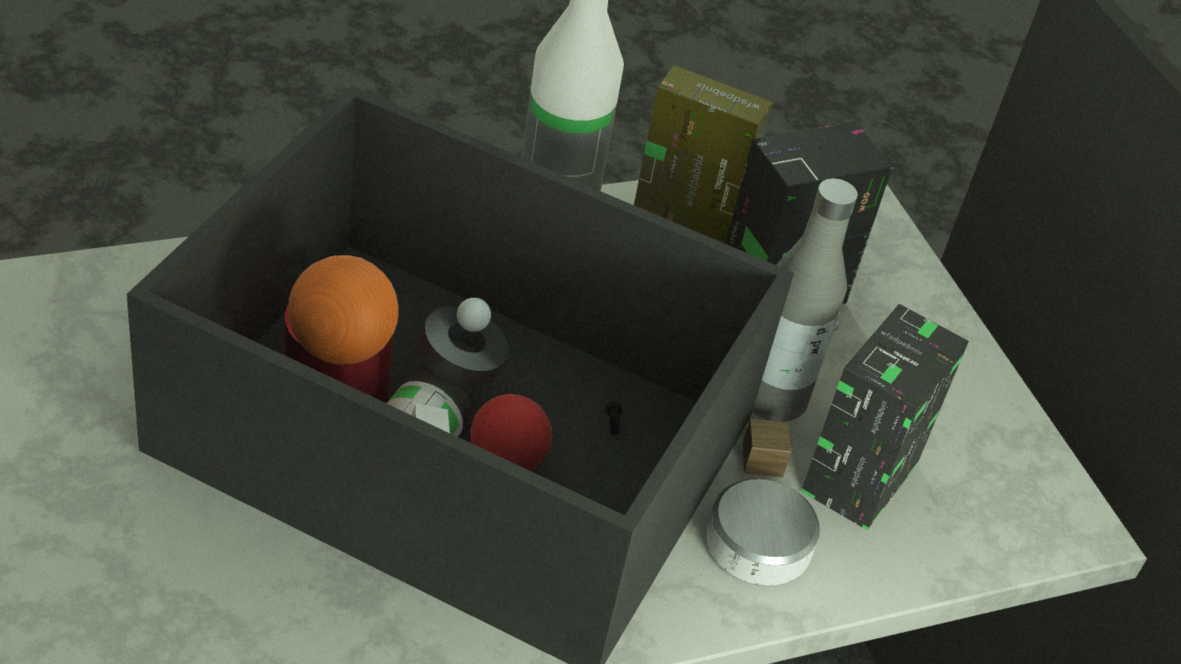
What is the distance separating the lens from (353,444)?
1.18 metres

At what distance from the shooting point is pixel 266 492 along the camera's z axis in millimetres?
1267

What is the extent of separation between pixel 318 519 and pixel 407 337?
0.23 meters

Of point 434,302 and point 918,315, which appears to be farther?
point 434,302

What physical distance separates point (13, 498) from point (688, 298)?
54.2cm

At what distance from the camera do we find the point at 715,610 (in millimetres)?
1279

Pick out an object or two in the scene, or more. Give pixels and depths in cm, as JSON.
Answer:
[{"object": "box", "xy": [883, 415], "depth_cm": 127.6}]

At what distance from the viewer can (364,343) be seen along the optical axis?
4.060ft

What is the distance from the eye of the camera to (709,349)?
1.38 meters

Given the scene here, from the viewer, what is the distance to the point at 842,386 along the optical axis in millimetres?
1284

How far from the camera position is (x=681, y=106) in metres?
1.45

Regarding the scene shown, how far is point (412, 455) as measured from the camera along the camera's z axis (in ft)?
3.80

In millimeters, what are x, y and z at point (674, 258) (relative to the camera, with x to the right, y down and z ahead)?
(67, -58, 1339)

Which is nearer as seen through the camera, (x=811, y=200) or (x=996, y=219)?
(x=811, y=200)

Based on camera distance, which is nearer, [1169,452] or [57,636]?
[57,636]

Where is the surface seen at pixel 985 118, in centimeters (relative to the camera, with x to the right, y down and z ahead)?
(72.7, -39.3, 309.9)

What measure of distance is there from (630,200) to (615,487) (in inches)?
14.19

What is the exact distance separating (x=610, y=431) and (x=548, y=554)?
24.7cm
